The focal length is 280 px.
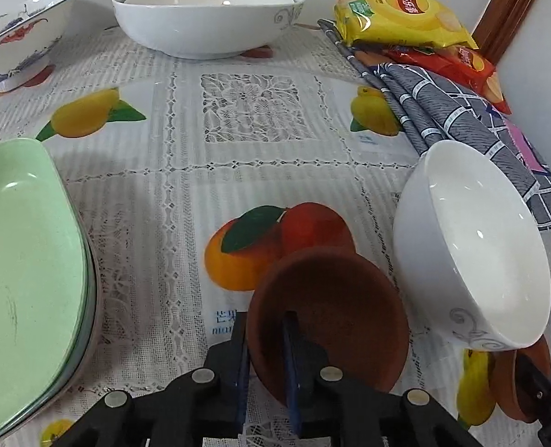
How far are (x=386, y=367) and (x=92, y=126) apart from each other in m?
0.23

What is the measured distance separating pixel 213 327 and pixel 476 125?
9.13 inches

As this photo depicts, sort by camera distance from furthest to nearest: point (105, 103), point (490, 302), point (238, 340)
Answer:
point (105, 103) > point (490, 302) > point (238, 340)

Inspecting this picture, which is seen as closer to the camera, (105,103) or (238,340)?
(238,340)

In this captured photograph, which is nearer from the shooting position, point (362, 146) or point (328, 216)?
point (328, 216)

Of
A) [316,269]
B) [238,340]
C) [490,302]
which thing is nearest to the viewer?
[238,340]

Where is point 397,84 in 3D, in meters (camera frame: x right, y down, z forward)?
(0.116, -0.135, 0.230)

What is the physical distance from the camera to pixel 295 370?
78 millimetres

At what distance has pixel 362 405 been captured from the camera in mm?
61

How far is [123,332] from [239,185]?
0.10m

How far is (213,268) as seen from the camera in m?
0.14

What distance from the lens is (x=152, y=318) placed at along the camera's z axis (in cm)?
11.7

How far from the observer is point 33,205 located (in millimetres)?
107

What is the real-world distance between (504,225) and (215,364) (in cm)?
19.5

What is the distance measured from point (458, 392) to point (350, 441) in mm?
134

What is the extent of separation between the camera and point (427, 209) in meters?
0.10

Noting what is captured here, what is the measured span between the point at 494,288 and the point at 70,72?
0.41 m

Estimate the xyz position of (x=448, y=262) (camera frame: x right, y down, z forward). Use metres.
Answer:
(0.066, 0.013, 0.094)

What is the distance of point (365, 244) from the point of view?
0.16m

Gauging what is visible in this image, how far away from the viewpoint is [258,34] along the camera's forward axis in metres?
0.21

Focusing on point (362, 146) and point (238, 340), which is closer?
point (238, 340)

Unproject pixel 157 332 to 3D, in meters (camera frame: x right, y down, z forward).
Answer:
(-0.054, 0.049, 0.114)

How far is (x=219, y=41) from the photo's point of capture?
20.3 centimetres
